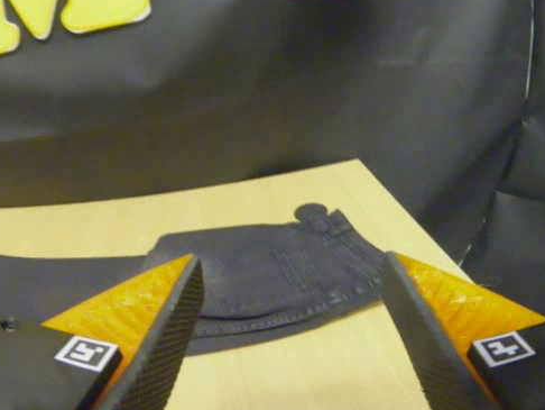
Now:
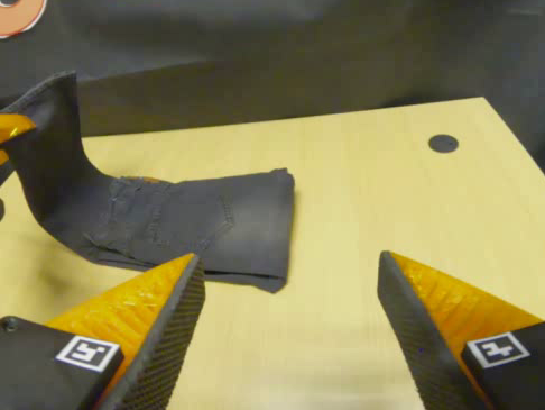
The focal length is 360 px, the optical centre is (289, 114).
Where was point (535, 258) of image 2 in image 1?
hidden
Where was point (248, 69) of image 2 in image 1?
[96, 141]
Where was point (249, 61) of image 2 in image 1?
[96, 132]
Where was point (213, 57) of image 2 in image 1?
[61, 129]
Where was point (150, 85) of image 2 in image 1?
[4, 159]
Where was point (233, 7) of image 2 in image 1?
[77, 75]
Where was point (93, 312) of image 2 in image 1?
on the gripper
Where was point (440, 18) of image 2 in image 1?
[294, 75]
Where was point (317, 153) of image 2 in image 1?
[174, 230]
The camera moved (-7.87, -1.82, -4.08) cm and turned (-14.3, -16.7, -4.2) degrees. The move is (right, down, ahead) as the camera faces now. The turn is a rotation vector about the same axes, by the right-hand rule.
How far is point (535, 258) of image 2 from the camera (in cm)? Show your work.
Same point in image 1: hidden, so can't triangulate
Depth by eye ~ 35.0 cm
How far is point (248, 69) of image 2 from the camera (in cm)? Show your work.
Same point in image 1: (96, 141)
Lens distortion: too large to triangulate
Depth by eye ~ 65.7 cm
